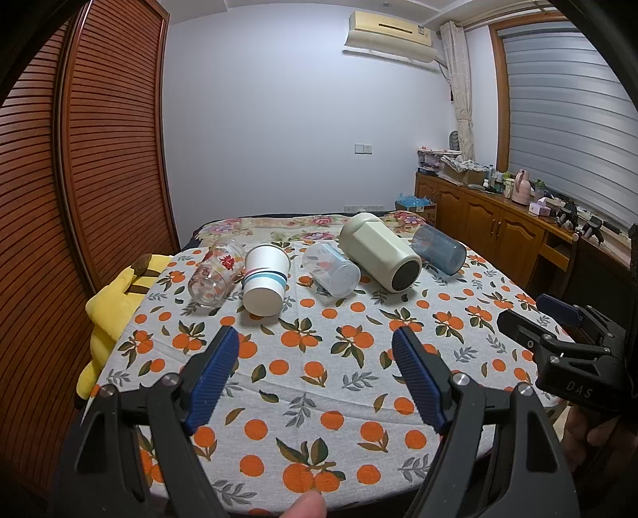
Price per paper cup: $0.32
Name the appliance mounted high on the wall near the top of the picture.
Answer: an air conditioner
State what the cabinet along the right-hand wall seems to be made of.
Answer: wood
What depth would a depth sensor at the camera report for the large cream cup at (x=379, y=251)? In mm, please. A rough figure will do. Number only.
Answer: 353
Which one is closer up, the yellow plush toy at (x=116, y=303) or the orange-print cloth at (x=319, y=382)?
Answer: orange-print cloth
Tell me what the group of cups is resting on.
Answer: The cups are on a white cloth printed with oranges and leaves.
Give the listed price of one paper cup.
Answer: $0.32
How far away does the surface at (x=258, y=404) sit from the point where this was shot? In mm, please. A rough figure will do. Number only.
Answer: 198
